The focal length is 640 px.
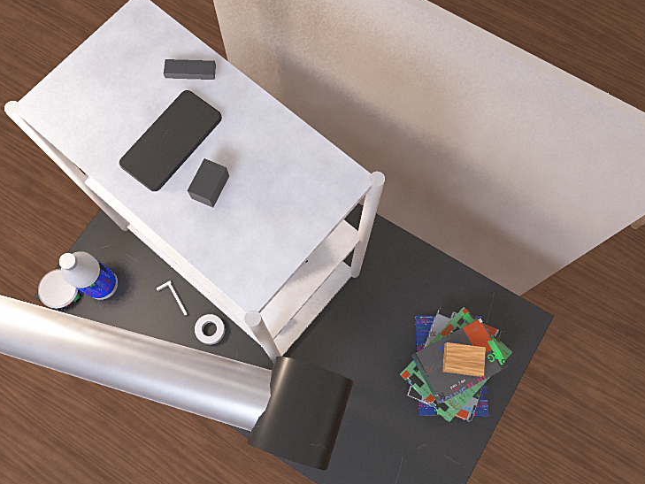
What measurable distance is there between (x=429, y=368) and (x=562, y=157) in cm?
46.6

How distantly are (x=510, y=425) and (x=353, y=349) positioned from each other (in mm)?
871

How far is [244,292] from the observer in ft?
2.673

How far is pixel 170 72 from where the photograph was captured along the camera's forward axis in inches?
34.96

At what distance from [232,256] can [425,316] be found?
0.634 m

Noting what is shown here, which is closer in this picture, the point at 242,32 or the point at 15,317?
the point at 15,317

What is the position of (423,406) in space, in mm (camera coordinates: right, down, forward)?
(205, 335, 1297)

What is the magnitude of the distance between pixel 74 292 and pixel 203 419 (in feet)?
2.557

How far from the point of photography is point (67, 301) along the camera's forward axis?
1326 mm

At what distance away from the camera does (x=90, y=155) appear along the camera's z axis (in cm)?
86.6

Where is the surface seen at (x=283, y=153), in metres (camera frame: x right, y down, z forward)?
(-0.053, -0.120, 0.869)

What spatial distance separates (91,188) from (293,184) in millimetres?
466

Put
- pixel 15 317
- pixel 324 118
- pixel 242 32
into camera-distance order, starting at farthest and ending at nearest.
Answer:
pixel 324 118 → pixel 242 32 → pixel 15 317

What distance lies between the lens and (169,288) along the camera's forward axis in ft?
4.483

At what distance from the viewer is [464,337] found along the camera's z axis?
4.069ft

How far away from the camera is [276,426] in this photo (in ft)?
2.361

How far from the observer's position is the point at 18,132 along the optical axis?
87.40 inches

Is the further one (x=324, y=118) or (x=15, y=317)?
(x=324, y=118)

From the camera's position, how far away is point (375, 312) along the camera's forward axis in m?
1.360

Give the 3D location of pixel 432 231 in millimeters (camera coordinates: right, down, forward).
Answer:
(322, -31, 1874)

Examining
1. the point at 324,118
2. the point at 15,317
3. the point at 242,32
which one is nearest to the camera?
the point at 15,317

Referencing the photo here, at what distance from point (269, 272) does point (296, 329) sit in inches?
20.92
